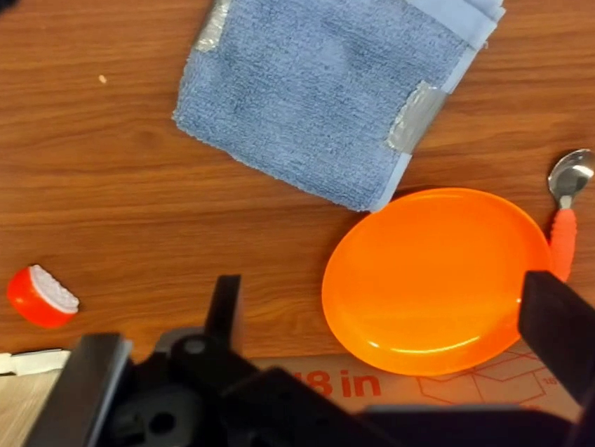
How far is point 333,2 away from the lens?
324mm

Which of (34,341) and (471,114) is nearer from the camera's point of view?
(471,114)

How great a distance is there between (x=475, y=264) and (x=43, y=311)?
1.205 ft

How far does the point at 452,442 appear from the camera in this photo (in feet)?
0.283

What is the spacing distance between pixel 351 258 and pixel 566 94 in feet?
0.654

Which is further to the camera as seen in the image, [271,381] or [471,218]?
[471,218]

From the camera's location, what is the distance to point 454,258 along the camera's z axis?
0.431 metres

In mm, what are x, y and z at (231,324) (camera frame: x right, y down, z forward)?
(-16, 25, 126)

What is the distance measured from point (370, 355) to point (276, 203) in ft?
0.548

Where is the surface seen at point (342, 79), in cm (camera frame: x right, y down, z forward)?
(3.0, -9.7, 34.8)

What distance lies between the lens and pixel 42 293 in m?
0.431

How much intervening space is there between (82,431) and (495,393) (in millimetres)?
408

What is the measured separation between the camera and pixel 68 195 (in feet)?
1.318

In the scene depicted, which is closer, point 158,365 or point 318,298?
point 158,365

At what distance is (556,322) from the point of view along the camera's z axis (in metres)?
0.140

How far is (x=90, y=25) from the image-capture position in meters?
0.347

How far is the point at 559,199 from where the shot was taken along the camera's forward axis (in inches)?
15.93

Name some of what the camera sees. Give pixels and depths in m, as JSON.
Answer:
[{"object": "orange plate", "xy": [435, 280], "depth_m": 0.441}, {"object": "orange-handled spoon", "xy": [565, 219], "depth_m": 0.407}]
